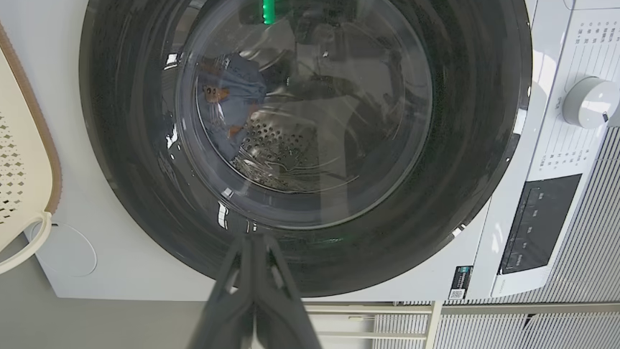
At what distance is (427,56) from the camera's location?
0.37 m

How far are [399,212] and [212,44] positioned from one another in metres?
0.29

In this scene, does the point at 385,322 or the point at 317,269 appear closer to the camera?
the point at 317,269

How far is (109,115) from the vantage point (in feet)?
1.14

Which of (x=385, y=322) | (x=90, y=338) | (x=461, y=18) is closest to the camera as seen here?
(x=461, y=18)

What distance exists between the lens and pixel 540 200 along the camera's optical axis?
17.55 inches

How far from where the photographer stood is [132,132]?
0.36 metres

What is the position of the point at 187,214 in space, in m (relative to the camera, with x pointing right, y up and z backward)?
(-0.149, -0.049, -0.411)

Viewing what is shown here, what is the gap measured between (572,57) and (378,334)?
1.47 meters

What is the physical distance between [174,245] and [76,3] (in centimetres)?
29.0

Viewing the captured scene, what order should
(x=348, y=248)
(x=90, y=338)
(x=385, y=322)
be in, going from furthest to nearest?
1. (x=385, y=322)
2. (x=90, y=338)
3. (x=348, y=248)

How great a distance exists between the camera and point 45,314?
0.52 m

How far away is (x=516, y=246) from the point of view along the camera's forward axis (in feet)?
1.56

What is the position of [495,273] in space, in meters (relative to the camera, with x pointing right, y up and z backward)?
(0.244, -0.133, -0.491)

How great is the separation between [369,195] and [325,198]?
57 millimetres

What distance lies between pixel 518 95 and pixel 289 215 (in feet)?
0.91

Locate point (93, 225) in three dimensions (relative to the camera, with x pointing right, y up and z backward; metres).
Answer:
(-0.305, -0.073, -0.455)

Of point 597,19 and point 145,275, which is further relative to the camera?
point 145,275

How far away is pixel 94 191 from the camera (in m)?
0.43

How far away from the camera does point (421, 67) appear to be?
381 millimetres

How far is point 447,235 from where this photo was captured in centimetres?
40.9

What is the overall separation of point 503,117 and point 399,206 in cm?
13.8
